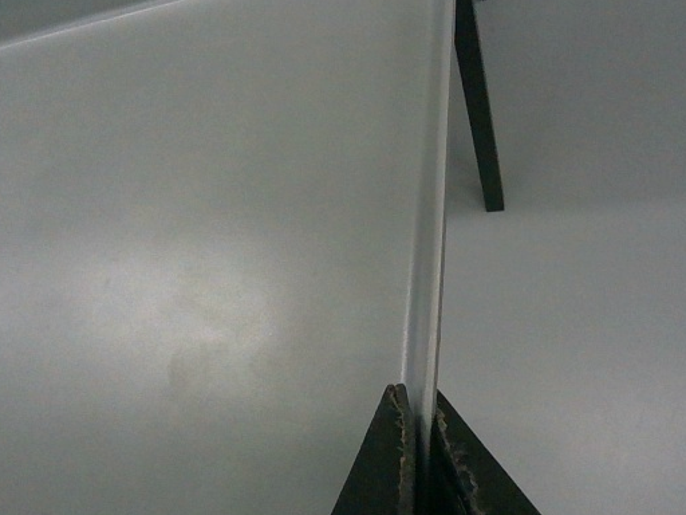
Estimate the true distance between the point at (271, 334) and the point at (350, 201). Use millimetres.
35 mm.
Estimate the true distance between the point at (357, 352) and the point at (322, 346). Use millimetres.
8 mm.
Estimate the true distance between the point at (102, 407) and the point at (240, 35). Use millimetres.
108 mm.
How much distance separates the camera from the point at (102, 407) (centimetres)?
12.7 cm.
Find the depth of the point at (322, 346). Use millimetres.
113 mm.
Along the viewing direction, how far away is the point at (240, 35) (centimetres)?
15.8 cm.
